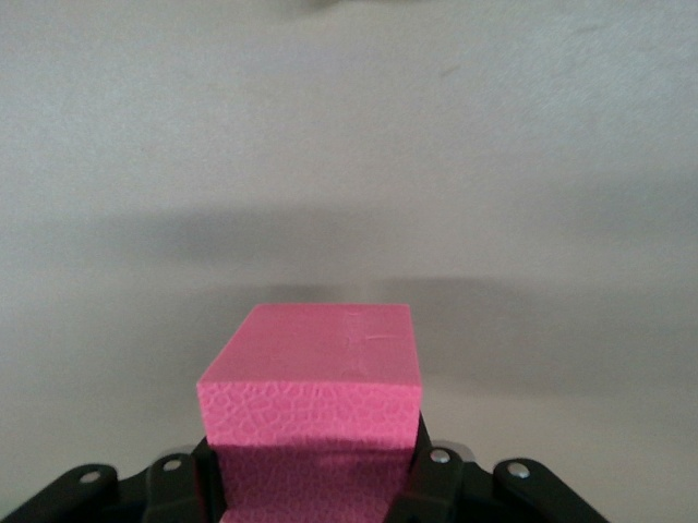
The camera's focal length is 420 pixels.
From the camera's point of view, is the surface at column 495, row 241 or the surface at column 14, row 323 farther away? Comparing the surface at column 495, row 241 and the surface at column 14, row 323, the more distant object is the surface at column 14, row 323.
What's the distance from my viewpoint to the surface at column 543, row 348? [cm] From the lens, the surface at column 543, row 348 is about 24.1 centimetres away.
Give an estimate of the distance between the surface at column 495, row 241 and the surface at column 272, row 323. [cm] The distance separating the surface at column 495, row 241 and the surface at column 272, row 323 is roughly 13.4 centimetres.
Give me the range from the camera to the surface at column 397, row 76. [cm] Measured from the camera, the surface at column 397, row 76 is 21.5 centimetres away.
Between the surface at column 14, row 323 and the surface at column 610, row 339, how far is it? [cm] The estimated distance from the surface at column 14, row 323 to the surface at column 610, row 339 is 38.2 centimetres.
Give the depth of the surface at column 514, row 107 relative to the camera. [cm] Looking through the camera, the surface at column 514, row 107 is about 21.1 centimetres away.
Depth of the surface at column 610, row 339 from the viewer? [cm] Seen from the camera, the surface at column 610, row 339 lies at a depth of 23.5 centimetres.
